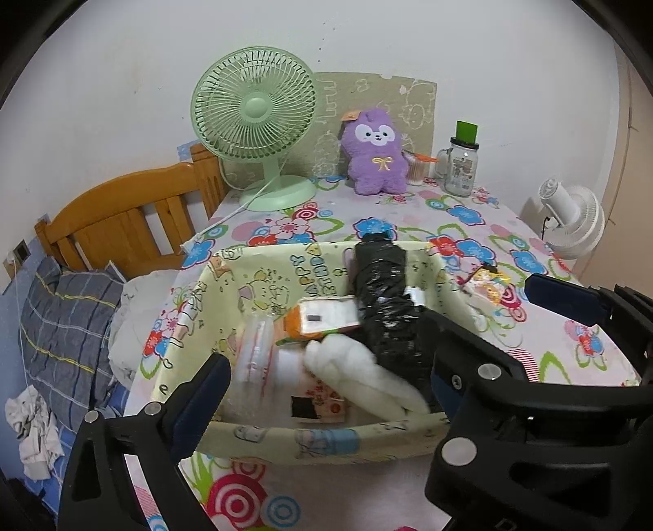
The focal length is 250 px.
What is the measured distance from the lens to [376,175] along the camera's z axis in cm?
48.7

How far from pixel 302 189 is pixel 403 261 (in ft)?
1.27

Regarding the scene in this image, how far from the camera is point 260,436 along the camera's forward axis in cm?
9.5

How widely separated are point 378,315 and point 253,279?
0.391 feet

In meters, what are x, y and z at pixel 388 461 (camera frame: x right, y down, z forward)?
(0.047, 0.138, 0.159)

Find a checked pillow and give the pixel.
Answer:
[61, 327]

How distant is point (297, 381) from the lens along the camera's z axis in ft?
0.64

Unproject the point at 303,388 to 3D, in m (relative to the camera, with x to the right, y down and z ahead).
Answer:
(-0.021, 0.084, 0.192)

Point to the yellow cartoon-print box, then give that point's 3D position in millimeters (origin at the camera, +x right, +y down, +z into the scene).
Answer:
(261,286), at (-62, 0, 225)

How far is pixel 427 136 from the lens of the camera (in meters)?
0.55

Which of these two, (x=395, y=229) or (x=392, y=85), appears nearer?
(x=395, y=229)

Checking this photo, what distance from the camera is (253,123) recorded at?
320 millimetres

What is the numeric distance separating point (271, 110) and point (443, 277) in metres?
0.35

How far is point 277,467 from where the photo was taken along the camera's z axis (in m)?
0.16

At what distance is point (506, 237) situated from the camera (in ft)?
1.29

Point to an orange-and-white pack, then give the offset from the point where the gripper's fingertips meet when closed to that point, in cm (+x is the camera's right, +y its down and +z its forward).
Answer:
[322, 318], offset (-0.4, -1.3, 3.7)

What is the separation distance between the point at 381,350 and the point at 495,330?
189 mm

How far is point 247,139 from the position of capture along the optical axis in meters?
0.34

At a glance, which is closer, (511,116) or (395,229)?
(395,229)

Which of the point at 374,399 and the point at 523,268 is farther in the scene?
the point at 523,268

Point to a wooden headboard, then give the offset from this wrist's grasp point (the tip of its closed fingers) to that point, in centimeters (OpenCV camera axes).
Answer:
[123, 221], offset (-64.1, -23.5, 43.7)
